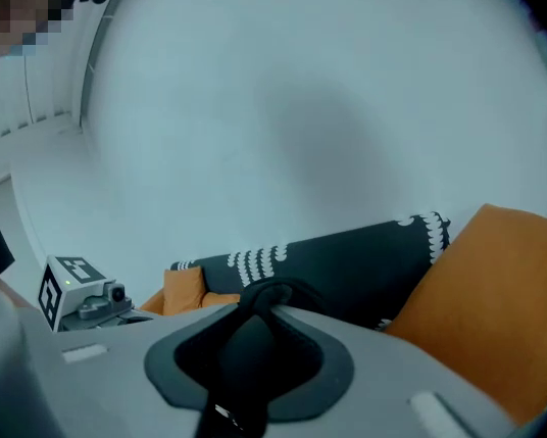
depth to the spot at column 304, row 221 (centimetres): 56
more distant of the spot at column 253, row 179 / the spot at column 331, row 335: spot at column 253, row 179
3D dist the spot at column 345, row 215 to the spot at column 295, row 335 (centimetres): 48
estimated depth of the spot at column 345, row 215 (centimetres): 49
